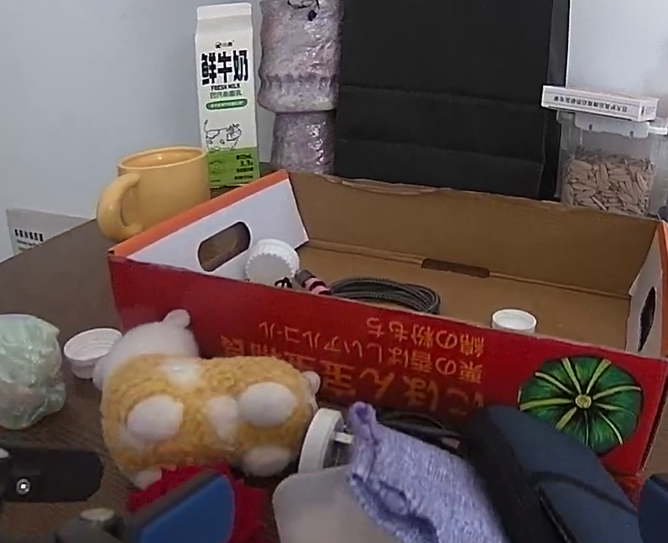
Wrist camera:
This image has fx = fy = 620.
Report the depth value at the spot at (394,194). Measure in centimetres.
52.1

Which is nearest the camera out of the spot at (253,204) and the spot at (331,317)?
spot at (331,317)

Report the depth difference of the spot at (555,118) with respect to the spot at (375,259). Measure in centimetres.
8.6

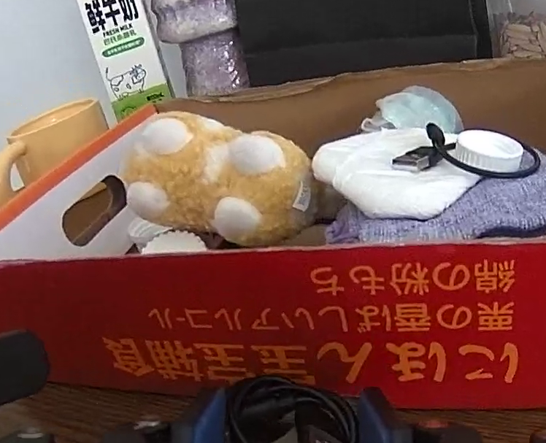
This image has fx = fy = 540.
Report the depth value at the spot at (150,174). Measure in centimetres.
26.0

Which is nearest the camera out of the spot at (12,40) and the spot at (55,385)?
spot at (55,385)

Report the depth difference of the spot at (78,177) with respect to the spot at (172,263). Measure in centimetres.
14.5

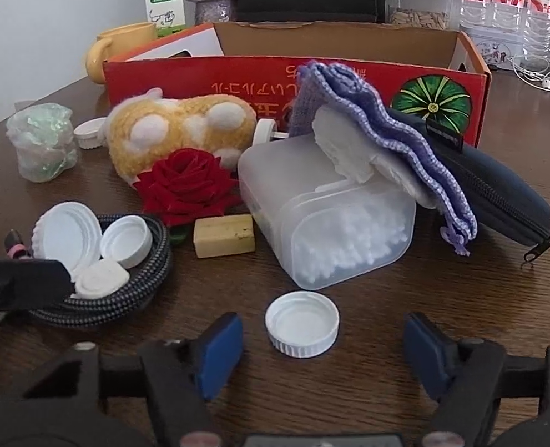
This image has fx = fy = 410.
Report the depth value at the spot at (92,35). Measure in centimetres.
95.5

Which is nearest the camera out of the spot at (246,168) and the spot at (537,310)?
spot at (537,310)

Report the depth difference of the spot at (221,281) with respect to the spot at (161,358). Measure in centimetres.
11.3

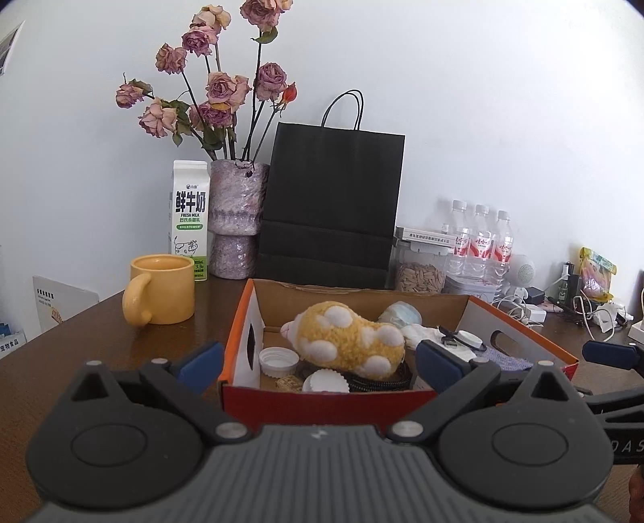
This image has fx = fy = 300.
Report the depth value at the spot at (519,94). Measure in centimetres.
56.7

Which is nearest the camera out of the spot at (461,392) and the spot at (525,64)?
spot at (461,392)

